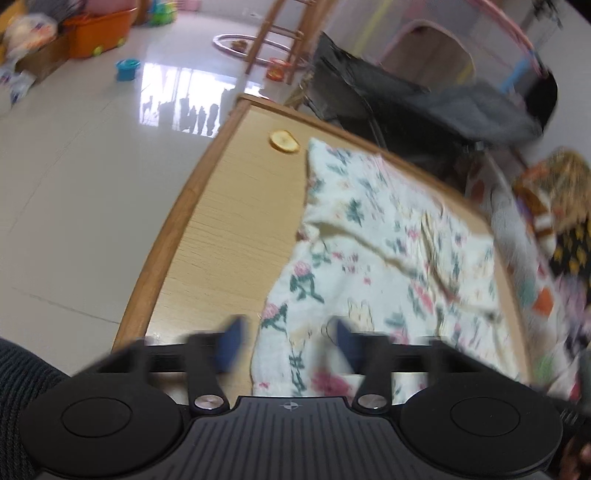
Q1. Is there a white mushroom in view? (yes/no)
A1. no

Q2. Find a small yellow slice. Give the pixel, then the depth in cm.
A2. column 283, row 141, 28.8 centimeters

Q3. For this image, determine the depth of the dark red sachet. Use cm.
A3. This photo doesn't show any dark red sachet.

